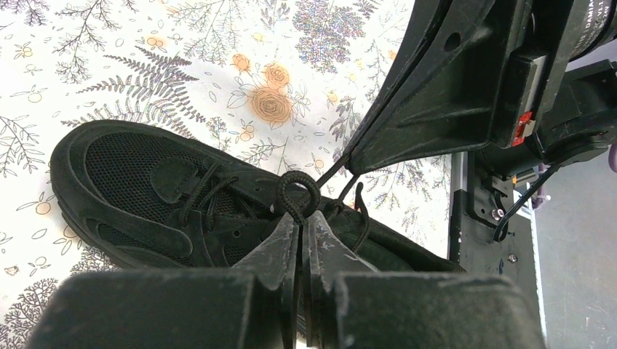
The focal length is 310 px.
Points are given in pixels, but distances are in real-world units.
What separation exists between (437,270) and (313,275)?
0.17 m

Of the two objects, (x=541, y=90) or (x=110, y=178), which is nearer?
(x=541, y=90)

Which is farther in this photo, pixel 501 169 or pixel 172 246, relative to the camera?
pixel 501 169

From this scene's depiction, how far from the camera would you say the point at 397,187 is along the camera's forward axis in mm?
345

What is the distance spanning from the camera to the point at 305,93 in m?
0.34

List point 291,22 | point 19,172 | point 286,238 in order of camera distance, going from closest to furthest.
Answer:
1. point 286,238
2. point 19,172
3. point 291,22

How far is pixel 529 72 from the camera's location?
139mm

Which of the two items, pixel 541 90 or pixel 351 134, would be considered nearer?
pixel 541 90

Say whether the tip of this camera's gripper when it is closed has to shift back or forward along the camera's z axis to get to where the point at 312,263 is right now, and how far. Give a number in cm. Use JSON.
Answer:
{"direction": "back", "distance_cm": 6.8}

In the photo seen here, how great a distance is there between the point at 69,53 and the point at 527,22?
12.61 inches

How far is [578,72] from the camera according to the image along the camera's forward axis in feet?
1.00

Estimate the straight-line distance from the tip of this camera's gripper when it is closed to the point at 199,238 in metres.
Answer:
0.07

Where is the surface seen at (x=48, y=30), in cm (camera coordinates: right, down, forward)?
(-21.7, -12.3, 25.7)

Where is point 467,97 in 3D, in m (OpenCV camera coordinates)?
(0.084, -0.043, 0.165)

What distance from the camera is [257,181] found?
20.3 cm

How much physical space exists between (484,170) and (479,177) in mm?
15

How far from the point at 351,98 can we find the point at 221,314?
0.36 meters

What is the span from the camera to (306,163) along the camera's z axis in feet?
1.02

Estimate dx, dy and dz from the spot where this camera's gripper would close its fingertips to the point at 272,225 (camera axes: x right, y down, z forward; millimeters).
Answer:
(-18, 8, 24)

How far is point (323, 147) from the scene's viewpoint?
32.5cm

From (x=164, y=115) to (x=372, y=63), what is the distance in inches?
10.54

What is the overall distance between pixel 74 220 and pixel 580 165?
2.263 feet

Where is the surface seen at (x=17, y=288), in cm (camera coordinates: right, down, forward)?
(-18.0, 6.8, 19.1)

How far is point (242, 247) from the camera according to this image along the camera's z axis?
0.558ft

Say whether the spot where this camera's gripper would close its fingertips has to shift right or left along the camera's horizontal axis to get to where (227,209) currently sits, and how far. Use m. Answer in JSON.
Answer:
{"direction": "left", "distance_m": 0.046}

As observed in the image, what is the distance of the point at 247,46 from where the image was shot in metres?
0.33

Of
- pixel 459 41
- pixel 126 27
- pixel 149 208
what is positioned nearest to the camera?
pixel 459 41
